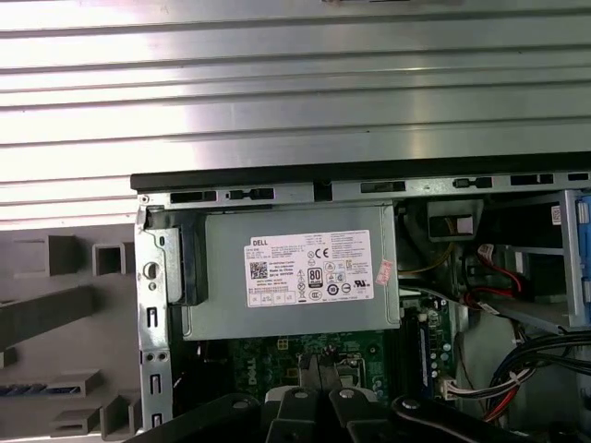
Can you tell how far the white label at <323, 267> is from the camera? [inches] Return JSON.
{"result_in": 8.8}

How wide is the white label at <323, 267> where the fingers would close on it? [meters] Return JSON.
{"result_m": 0.041}

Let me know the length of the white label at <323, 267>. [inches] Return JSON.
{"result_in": 3.0}

